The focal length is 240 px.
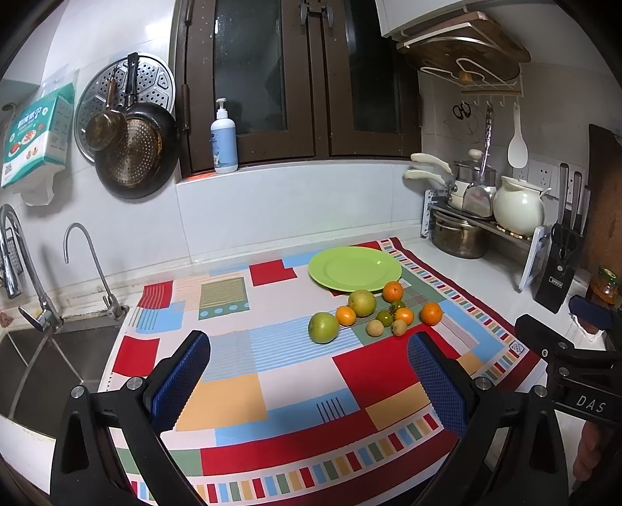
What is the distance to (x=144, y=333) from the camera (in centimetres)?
37.1

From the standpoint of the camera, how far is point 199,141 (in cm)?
52.0

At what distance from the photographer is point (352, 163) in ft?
2.020

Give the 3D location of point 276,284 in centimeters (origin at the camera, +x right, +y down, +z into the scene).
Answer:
(-7.8, 7.1, 53.8)

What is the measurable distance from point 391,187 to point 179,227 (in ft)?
1.976

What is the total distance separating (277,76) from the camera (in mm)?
522

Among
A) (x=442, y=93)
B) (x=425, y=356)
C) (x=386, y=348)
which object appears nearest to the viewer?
(x=425, y=356)

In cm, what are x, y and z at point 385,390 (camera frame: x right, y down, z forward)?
(10.1, 18.3, 27.2)

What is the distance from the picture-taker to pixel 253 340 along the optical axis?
0.374 meters

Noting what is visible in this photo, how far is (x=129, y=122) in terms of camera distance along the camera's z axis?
0.345 m

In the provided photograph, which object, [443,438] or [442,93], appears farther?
[442,93]

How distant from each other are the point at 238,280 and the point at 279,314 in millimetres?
170

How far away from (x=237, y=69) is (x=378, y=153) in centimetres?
49.1

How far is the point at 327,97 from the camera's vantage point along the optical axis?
1.905 ft

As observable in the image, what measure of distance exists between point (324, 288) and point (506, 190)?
51.5cm

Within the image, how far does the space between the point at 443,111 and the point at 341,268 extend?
25.00 inches

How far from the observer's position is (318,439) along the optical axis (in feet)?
0.703

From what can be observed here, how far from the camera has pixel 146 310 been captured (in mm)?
435

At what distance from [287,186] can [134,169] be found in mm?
373

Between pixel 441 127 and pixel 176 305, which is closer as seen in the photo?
pixel 176 305

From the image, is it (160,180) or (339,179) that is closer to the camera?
(160,180)

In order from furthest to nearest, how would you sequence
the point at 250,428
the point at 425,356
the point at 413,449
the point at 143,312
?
the point at 143,312 > the point at 250,428 > the point at 413,449 > the point at 425,356

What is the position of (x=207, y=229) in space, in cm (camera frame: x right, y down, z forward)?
(-25.5, -5.9, 55.2)
